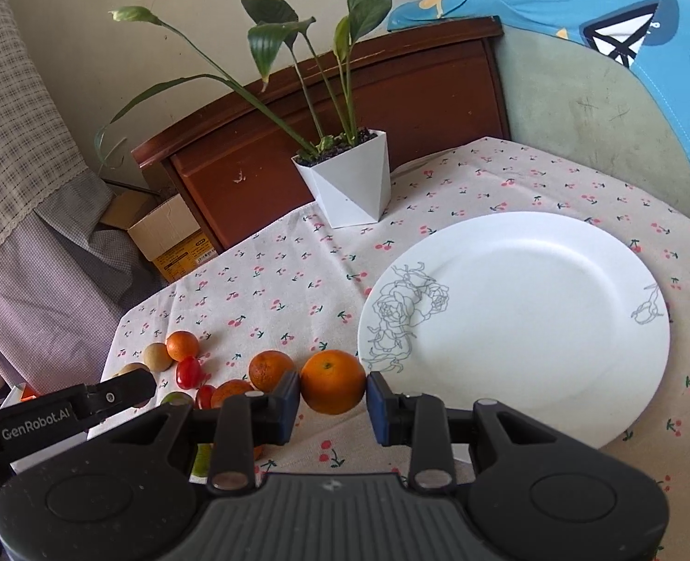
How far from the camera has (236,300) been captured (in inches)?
13.19

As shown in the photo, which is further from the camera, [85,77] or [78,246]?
[85,77]

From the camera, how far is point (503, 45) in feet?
1.180

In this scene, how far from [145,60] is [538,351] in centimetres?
86.0

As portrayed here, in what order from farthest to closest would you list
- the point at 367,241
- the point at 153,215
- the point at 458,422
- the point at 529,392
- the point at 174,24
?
the point at 174,24, the point at 153,215, the point at 367,241, the point at 529,392, the point at 458,422

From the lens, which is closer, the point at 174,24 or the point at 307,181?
the point at 307,181

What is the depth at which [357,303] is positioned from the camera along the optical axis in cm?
26.8

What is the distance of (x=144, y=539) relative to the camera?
0.112ft

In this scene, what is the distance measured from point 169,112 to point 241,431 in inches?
31.59

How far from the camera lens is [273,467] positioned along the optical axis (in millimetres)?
179

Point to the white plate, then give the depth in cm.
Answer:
(521, 320), 19.6 cm

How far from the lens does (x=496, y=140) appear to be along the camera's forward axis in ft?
1.369

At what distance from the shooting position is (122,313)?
469mm

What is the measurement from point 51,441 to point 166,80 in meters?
0.784

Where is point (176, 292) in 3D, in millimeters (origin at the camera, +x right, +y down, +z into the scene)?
(-209, 13, 395)

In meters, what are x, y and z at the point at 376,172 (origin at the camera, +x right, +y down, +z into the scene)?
(0.032, -0.108, 0.335)

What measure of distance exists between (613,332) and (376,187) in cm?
25.7

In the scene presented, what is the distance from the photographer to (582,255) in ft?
0.682
